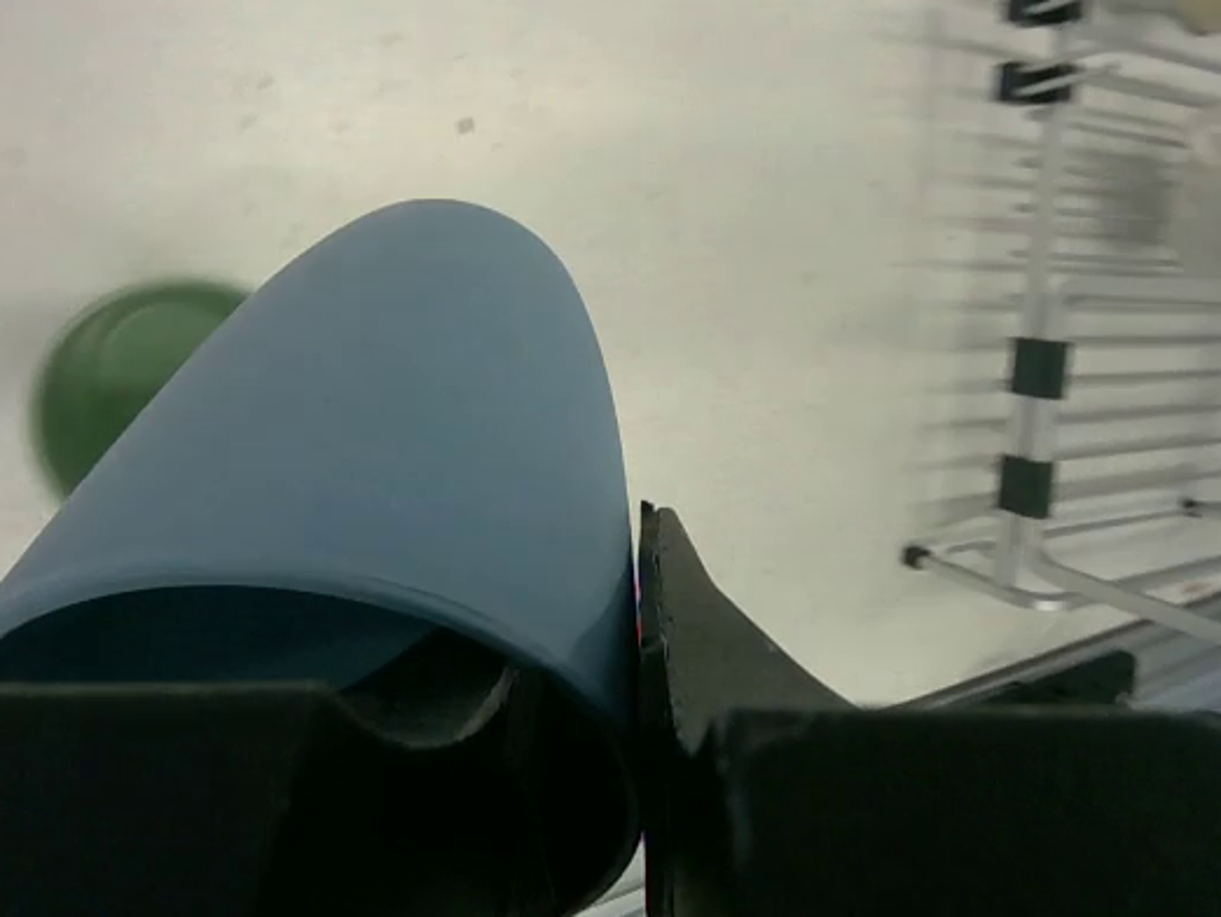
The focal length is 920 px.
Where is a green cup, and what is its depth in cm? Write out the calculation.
Position in the image: (129, 345)
Edge pixels: (35, 449), (185, 281)
Size in the image = √((185 − 35)² + (449 − 281)²) = 225 px
Actual size ≈ 7.7 cm
Distance from the camera = focal length × actual size ÷ size in the image = 920 × 7.7 ÷ 225 = 31.5 cm
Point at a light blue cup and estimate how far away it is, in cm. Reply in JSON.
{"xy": [377, 464], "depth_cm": 9.8}
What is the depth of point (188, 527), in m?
0.087
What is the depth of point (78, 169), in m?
0.312
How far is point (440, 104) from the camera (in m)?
0.370
